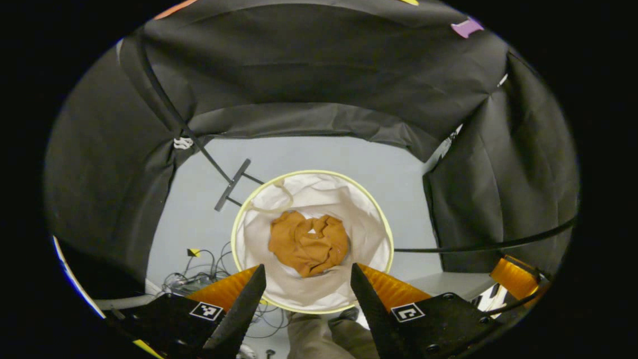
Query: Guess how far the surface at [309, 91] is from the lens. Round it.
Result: 27 inches
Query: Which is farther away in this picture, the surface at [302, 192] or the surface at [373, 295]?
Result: the surface at [302, 192]
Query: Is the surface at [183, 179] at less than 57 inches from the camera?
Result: yep
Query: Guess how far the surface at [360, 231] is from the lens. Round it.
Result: 20 inches
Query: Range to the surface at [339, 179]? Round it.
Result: 17 inches
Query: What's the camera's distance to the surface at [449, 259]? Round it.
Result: 28 inches
